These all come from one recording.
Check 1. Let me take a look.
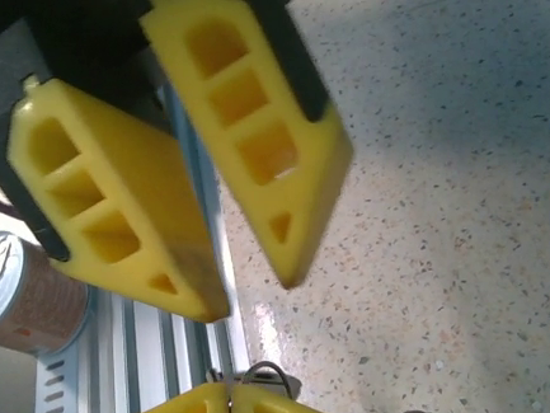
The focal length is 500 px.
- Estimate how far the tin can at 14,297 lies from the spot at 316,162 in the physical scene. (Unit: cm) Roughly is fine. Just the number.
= 26
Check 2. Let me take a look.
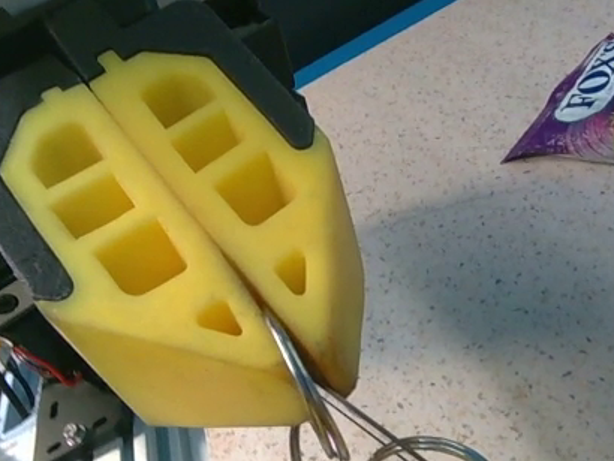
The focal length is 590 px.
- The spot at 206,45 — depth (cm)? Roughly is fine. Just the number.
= 10
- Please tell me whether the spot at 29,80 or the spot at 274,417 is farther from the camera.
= spot at 29,80
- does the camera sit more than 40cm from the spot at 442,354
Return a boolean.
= false
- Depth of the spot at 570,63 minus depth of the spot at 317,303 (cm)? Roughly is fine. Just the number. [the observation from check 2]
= 38
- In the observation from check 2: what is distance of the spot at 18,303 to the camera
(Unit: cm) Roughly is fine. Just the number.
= 14
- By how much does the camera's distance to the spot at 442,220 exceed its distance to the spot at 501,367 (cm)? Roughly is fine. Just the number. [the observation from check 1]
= 4
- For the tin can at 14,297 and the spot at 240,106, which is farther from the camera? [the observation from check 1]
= tin can at 14,297
